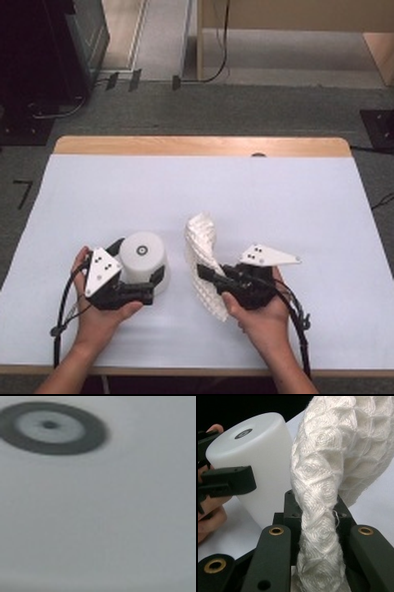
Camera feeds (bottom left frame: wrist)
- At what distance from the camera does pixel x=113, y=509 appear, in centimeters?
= 5.3
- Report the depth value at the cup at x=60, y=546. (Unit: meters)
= 0.048
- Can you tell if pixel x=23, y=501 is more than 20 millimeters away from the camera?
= yes
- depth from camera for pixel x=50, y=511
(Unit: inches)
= 2.0
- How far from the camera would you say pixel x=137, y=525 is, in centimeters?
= 5.3
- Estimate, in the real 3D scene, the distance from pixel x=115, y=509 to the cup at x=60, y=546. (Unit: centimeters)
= 0.9
